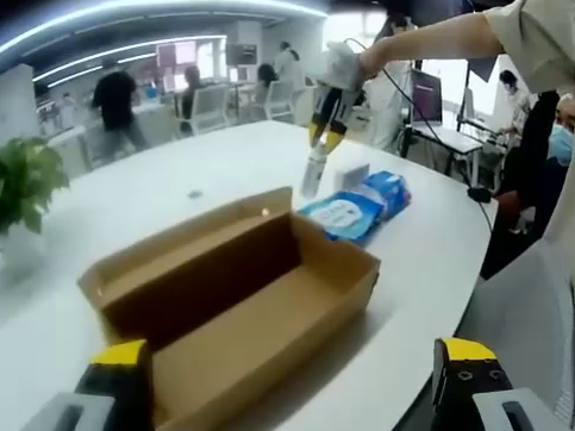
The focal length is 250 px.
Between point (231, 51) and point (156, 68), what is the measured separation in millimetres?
1176

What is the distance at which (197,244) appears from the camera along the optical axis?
41.6 cm

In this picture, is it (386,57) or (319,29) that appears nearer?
(386,57)

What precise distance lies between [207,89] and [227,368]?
2.680 meters

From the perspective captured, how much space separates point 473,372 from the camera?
0.061 m

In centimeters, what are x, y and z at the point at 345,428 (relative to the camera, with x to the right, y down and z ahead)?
(5.9, 21.6, 18.4)

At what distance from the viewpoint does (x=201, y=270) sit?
28.8cm

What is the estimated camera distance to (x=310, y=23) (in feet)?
14.955

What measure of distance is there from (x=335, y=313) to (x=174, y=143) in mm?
1042

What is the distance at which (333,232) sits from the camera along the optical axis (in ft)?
1.343

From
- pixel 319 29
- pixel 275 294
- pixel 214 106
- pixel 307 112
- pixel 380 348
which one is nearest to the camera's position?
pixel 380 348

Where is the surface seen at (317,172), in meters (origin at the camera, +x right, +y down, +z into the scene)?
(0.056, -0.083, 0.474)

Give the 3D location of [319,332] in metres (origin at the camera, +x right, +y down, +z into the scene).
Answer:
(0.031, 0.114, 0.225)

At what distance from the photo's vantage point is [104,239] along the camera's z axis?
44.1 cm

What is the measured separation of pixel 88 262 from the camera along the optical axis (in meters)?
0.379

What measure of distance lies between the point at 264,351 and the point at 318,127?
0.383 meters

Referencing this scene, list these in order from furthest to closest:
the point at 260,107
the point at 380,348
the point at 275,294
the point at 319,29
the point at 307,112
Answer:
the point at 319,29 > the point at 307,112 > the point at 260,107 > the point at 275,294 > the point at 380,348

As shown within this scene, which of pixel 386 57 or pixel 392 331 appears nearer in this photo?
pixel 392 331

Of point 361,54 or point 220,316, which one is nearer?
point 220,316

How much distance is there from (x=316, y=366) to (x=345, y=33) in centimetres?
584.5

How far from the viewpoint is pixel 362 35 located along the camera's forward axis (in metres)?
4.053

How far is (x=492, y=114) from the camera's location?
9.188 feet

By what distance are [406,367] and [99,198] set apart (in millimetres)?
839
